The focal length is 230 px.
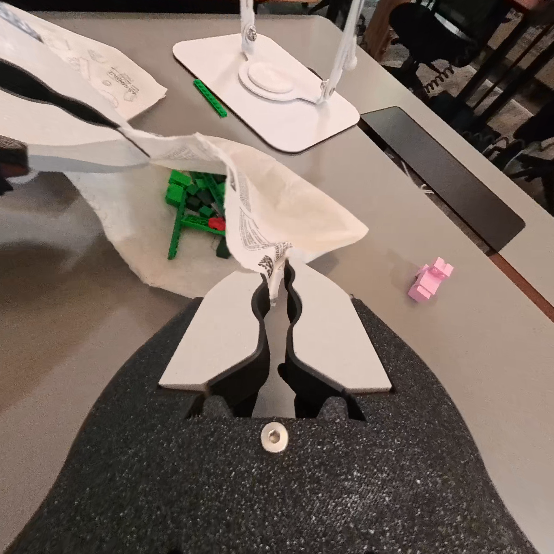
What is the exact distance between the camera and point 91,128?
11.4 centimetres

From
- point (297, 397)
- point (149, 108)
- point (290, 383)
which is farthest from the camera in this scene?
point (149, 108)

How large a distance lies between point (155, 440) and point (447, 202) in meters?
0.37

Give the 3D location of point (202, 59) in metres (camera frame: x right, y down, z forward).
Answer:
(-0.095, -0.280, 0.300)

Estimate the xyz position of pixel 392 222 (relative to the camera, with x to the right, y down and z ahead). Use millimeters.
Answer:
(128, -60, 256)

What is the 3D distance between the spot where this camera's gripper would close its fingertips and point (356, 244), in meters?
0.12

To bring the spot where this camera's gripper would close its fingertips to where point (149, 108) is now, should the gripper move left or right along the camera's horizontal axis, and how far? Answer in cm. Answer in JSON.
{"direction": "left", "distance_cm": 13.5}

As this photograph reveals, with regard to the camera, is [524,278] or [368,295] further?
[524,278]

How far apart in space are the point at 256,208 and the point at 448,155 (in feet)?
1.19

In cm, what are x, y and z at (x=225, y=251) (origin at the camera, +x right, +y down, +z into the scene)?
(-4.1, -2.0, 18.2)

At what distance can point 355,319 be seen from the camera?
85mm

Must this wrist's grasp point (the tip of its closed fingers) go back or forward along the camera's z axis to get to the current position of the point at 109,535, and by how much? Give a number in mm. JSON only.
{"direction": "back", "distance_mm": 106}

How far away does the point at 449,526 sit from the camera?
39mm

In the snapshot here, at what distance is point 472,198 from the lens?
307 millimetres

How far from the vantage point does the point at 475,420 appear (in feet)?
0.60

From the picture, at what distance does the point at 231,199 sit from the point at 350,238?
4.06 inches

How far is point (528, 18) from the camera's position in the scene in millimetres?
1007

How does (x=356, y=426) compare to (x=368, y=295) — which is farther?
(x=368, y=295)

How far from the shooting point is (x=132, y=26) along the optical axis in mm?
302

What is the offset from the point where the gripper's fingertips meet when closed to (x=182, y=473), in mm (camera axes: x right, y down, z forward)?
(-18, 47, -99)

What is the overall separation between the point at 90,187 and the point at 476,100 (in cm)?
340.9

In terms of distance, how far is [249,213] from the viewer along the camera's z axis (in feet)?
0.41

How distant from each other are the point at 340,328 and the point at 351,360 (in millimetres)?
13

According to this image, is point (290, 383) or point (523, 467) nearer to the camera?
point (290, 383)

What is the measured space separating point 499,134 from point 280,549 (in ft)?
6.92

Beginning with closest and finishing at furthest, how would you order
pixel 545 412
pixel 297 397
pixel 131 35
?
pixel 297 397 → pixel 545 412 → pixel 131 35

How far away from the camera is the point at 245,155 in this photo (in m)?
0.20
